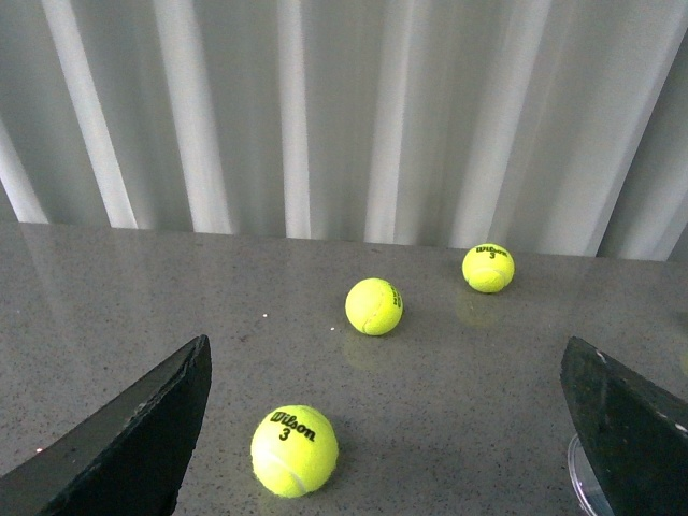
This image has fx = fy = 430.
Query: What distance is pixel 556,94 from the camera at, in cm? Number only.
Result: 59
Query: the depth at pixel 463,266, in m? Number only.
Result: 0.61
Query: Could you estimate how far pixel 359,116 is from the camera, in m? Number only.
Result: 0.62
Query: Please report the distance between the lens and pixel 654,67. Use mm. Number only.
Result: 550
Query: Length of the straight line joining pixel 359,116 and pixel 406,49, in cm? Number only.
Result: 11
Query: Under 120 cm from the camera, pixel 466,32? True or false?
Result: true
